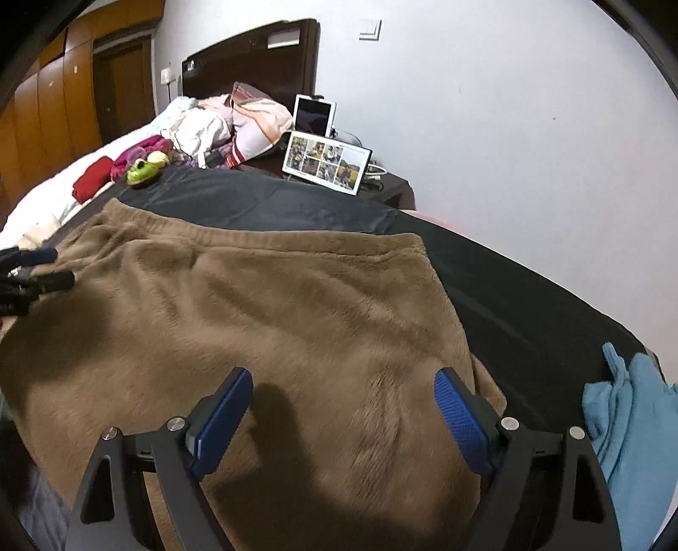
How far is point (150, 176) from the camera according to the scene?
340mm

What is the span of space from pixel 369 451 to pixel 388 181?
0.825 m

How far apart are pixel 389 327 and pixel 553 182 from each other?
726mm

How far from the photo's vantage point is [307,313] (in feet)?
0.541

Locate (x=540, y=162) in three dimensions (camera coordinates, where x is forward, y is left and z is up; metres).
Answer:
(0.490, -0.539, 0.374)

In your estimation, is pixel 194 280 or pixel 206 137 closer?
pixel 194 280

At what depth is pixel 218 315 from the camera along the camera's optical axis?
152mm

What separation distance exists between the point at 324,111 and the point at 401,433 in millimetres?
857

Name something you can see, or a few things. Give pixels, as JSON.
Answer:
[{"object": "crumpled light blue cloth", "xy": [626, 424]}]

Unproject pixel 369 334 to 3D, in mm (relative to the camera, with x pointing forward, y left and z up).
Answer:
(158, -16, -22)

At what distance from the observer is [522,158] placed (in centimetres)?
52.4

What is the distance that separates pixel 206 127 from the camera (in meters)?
0.943

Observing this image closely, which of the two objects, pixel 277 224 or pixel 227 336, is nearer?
pixel 227 336

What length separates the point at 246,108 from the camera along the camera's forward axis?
0.896 m

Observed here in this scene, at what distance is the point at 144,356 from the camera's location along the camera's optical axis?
0.118 meters

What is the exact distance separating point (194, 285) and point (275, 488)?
143 mm

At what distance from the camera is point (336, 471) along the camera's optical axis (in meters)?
0.101

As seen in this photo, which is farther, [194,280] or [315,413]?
[194,280]
